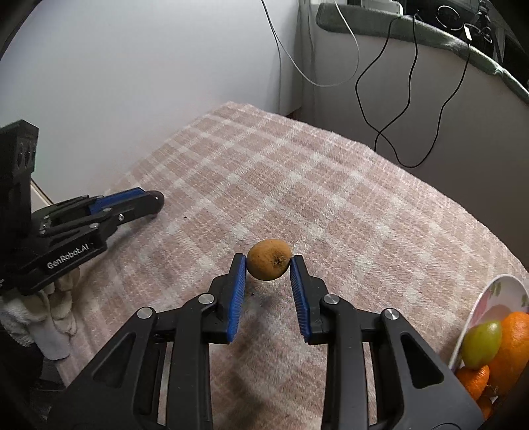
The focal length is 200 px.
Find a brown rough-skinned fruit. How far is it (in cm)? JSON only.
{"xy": [268, 257], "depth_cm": 11.7}
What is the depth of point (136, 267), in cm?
15.1
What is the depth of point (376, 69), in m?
0.31
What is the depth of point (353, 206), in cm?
17.1
